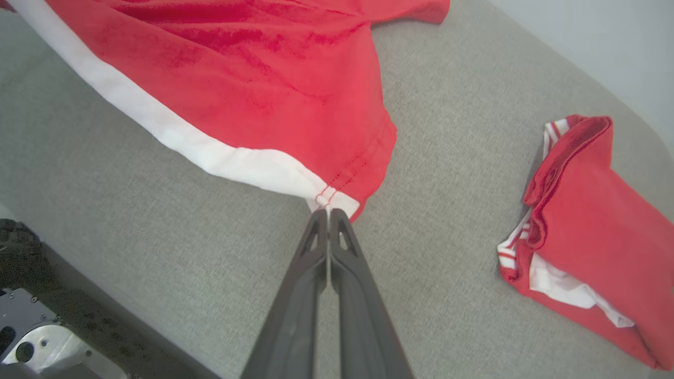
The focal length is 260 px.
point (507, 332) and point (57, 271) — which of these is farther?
point (507, 332)

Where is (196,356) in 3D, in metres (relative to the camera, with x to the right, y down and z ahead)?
(-0.098, 0.102, 0.172)

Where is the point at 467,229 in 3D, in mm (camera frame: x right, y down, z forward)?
(110, 18, 216)

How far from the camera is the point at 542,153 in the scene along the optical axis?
248 millimetres

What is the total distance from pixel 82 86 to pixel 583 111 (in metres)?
0.495

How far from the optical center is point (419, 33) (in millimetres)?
252

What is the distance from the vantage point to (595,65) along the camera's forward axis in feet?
1.286

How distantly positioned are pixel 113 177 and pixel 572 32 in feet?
2.063

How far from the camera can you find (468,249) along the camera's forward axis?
0.700 ft

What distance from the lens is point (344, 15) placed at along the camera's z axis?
0.739 feet

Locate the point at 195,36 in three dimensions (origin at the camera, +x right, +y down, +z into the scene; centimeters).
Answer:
(-11.6, -14.1, 20.2)

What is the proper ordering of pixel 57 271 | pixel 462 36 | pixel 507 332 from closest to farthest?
1. pixel 57 271
2. pixel 507 332
3. pixel 462 36

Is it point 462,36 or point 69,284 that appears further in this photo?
point 462,36

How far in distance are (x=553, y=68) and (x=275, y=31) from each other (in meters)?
0.318

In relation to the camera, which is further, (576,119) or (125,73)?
(576,119)

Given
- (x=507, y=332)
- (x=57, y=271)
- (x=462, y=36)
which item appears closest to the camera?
(x=57, y=271)

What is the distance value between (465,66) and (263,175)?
0.233 meters

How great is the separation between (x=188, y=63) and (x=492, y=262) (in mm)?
295

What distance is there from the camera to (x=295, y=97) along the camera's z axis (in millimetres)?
202

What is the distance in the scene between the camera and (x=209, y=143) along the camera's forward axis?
17.5 cm

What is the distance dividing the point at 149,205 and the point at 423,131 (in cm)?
22.8

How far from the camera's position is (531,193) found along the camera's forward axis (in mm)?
229

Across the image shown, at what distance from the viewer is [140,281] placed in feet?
0.576
